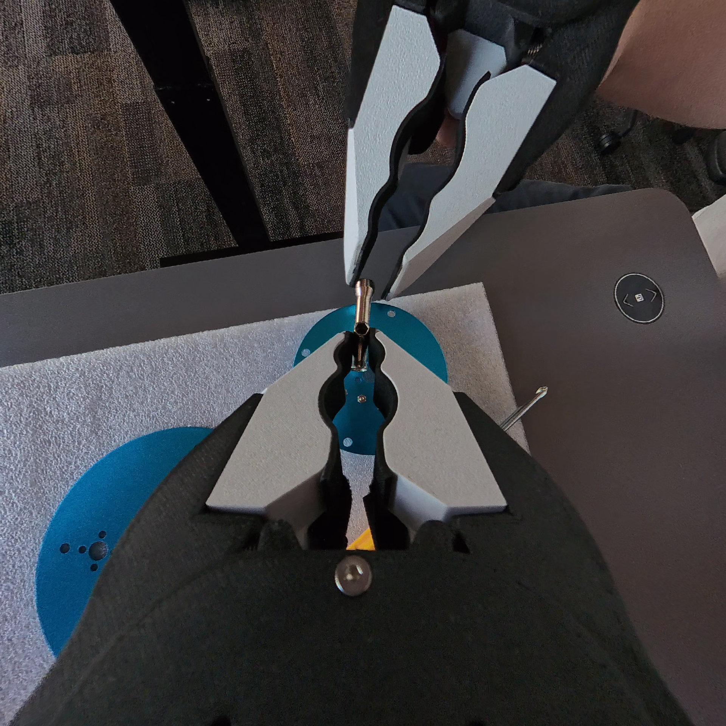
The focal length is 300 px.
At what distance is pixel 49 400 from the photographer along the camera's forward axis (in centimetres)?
15.5

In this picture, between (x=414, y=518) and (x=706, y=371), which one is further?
(x=706, y=371)

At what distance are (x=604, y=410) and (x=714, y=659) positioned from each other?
0.14 meters

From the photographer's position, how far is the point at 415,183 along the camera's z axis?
372 millimetres

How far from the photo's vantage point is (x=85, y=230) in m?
0.88

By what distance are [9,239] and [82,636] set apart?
4.286ft

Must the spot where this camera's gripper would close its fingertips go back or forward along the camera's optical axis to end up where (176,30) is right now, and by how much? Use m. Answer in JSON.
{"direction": "forward", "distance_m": 0.208}

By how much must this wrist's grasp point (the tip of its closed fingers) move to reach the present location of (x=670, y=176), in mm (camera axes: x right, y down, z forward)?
(1155, -684, 989)

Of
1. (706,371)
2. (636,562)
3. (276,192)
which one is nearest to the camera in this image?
(636,562)

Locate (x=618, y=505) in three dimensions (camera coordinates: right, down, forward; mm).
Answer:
(146, 81, 173)

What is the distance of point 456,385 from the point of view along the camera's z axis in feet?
0.58

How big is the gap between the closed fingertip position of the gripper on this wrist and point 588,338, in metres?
0.15

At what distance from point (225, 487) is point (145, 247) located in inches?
42.66

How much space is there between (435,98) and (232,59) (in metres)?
1.38

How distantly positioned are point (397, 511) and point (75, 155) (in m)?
1.38

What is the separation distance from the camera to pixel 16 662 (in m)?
0.14

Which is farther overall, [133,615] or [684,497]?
[684,497]

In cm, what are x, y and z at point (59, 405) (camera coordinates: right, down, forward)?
(-15.4, 2.2, 15.5)

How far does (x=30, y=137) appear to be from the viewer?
915 millimetres

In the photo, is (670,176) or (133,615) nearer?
(133,615)

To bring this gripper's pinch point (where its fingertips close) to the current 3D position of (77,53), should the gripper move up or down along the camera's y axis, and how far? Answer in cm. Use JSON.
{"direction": "up", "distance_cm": 97.9}

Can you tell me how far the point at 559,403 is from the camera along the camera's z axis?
0.594 feet

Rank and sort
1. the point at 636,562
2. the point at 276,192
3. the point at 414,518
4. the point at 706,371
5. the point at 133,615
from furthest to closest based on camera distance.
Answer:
1. the point at 276,192
2. the point at 706,371
3. the point at 636,562
4. the point at 414,518
5. the point at 133,615

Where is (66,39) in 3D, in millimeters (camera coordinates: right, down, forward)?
(-958, -1045, 984)

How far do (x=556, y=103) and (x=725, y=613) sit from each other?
272mm

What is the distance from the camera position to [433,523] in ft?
0.20

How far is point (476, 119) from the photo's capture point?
11.9 cm
